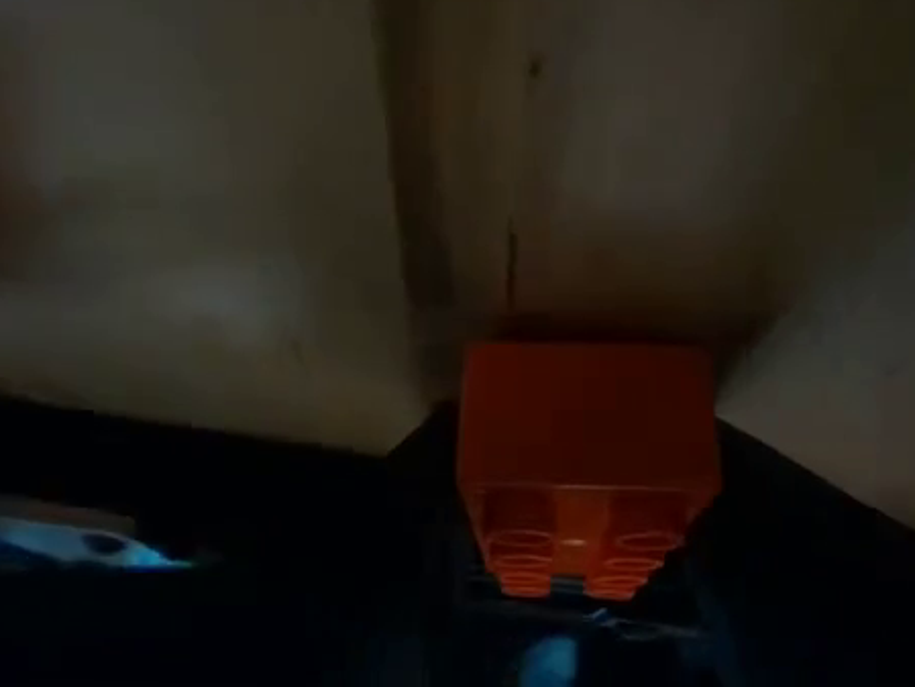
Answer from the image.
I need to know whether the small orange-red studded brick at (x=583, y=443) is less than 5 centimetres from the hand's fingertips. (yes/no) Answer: Yes
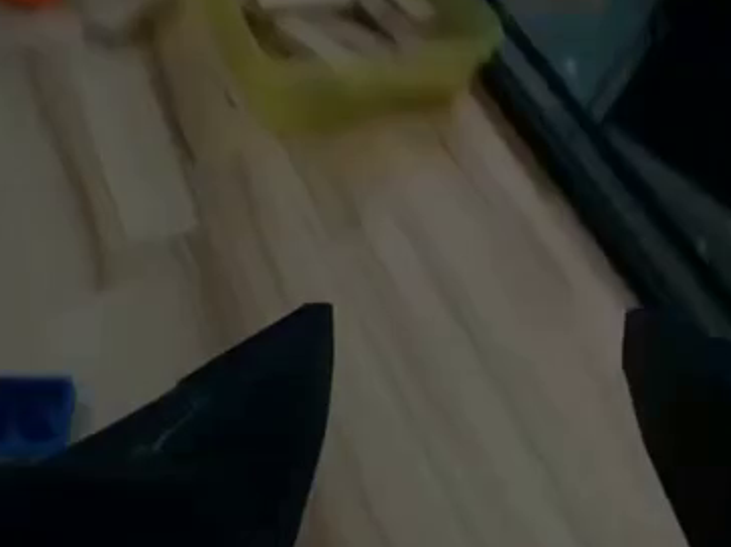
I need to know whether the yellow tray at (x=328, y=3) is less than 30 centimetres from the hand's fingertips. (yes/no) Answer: No
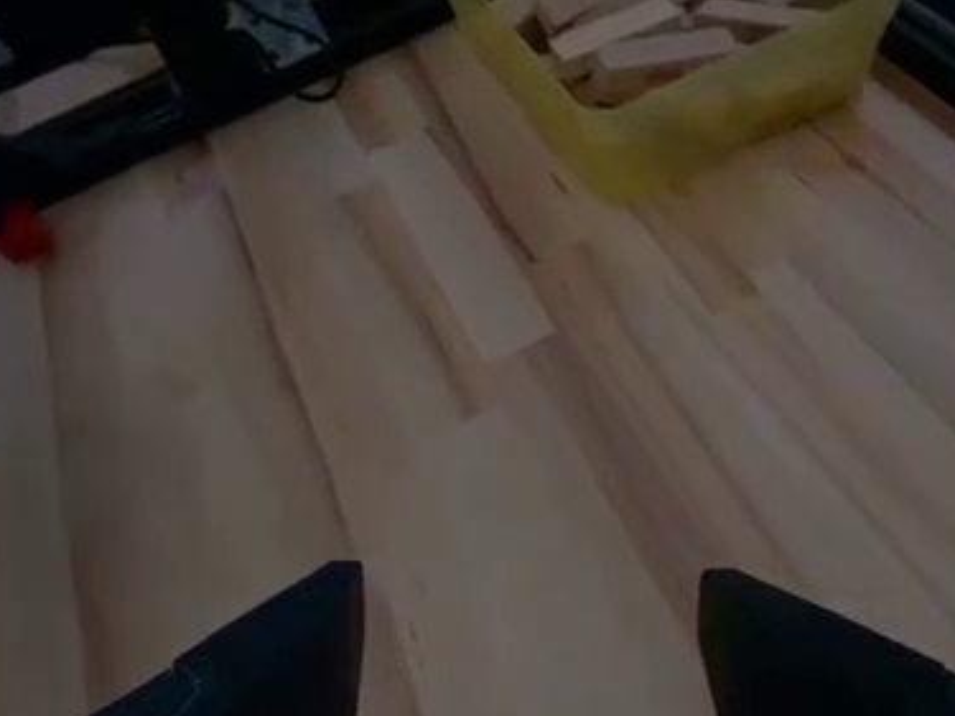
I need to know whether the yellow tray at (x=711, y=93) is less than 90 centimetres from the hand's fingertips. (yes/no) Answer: Yes
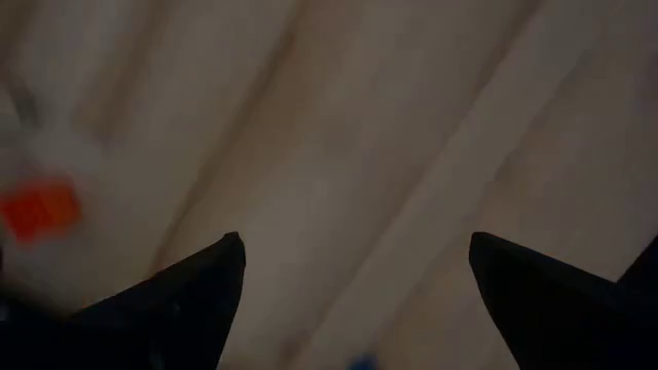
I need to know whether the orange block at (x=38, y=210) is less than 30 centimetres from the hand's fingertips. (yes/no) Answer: Yes
